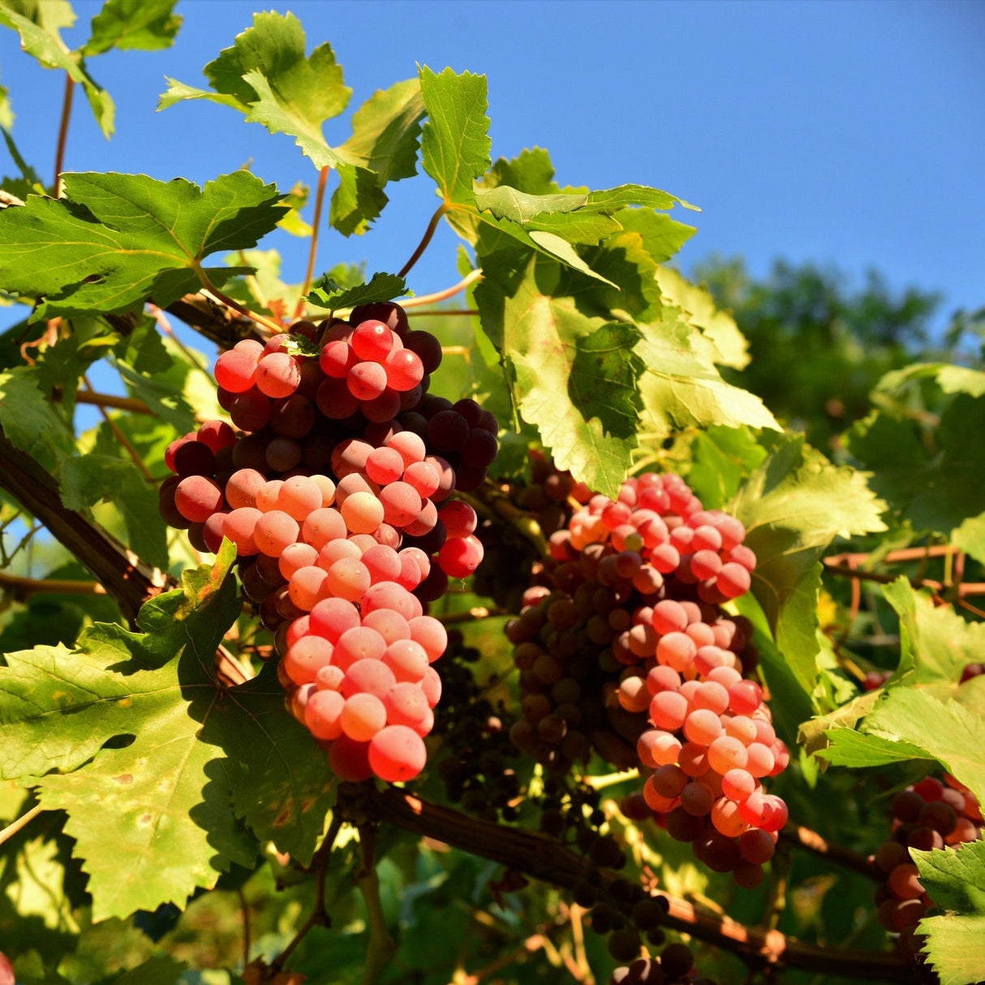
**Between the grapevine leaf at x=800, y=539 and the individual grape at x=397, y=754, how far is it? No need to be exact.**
About 9 inches apart.

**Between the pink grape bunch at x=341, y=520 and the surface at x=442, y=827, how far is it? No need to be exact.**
About 6 inches apart.

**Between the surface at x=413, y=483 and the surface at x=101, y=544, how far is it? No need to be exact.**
About 5 inches apart.

